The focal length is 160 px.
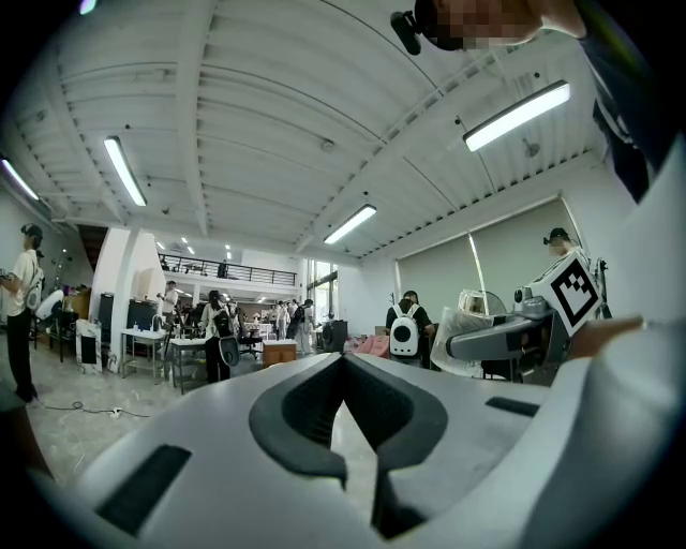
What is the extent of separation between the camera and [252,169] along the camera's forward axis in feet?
5.379

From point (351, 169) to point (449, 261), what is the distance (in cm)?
258.9

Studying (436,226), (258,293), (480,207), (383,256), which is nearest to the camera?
(480,207)

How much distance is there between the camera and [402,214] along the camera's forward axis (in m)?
2.743

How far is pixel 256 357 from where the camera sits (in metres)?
3.242

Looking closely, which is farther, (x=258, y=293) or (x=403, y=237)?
(x=258, y=293)

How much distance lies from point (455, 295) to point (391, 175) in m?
2.524

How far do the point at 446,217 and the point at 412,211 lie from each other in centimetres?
78.7

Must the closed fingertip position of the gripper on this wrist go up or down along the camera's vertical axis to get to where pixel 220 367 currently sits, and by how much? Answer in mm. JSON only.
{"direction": "down", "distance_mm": 1398}

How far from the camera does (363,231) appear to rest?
3307mm

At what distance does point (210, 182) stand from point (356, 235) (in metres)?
2.795

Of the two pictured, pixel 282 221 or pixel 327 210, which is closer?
pixel 327 210

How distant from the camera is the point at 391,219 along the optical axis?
9.459 ft

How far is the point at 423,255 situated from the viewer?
3410mm

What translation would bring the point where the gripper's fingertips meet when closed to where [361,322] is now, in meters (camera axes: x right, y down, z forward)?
(0.536, 1.332, 4.389)

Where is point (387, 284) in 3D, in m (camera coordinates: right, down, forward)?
(1.114, 0.269, 3.935)

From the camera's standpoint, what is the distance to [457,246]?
2818 millimetres

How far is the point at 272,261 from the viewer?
6.463 m

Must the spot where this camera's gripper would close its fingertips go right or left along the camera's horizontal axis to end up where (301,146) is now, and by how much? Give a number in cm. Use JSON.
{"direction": "left", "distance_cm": 44.3}

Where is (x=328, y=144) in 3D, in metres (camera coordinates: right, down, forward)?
(-0.145, -1.333, 1.394)

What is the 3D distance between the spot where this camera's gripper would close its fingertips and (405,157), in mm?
2175

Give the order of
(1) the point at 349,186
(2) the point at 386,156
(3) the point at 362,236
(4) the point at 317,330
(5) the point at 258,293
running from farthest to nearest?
1. (5) the point at 258,293
2. (4) the point at 317,330
3. (3) the point at 362,236
4. (1) the point at 349,186
5. (2) the point at 386,156

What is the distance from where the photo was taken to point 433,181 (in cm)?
191.5

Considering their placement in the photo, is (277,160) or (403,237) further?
(403,237)

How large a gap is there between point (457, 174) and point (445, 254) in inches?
67.30

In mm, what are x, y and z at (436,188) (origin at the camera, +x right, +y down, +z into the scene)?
(1389, -1270, 2029)

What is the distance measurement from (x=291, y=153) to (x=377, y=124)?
964mm
